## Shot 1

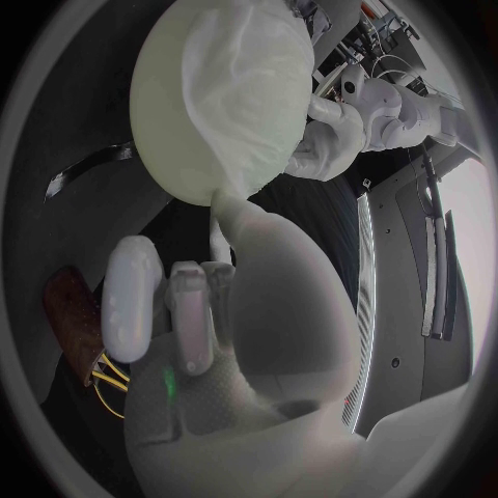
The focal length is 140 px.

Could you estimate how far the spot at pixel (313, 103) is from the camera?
I'd say 0.114 meters.
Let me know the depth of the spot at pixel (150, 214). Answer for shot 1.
Around 0.260 meters.
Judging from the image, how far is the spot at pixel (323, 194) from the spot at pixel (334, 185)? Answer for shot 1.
My estimate is 0.493 meters.
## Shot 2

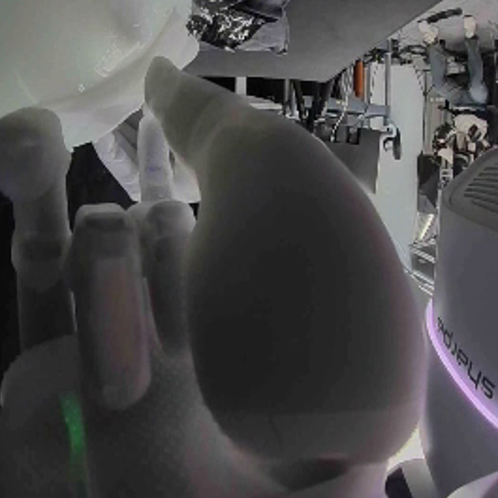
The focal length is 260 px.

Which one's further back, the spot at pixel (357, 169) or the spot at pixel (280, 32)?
The spot at pixel (357, 169) sits farther back.
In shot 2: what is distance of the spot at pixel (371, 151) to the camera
The camera is 1.437 meters from the spot at pixel (371, 151).
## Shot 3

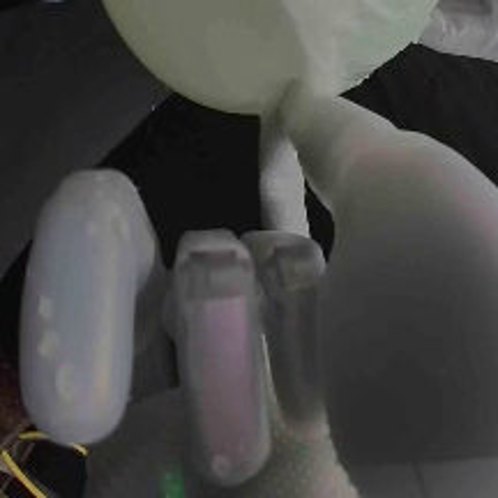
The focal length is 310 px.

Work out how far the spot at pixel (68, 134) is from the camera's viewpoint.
0.240 meters, roughly.
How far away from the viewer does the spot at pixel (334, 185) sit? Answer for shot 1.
It's about 1.615 meters away.
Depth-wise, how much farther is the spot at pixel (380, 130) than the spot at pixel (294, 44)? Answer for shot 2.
The gap is 1.001 meters.
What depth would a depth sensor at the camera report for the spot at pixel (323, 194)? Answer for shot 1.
1.363 meters.
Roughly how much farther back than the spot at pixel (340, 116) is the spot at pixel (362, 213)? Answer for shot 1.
The gap is 1.701 meters.
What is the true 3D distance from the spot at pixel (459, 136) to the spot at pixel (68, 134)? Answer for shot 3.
Roughly 1.186 meters.
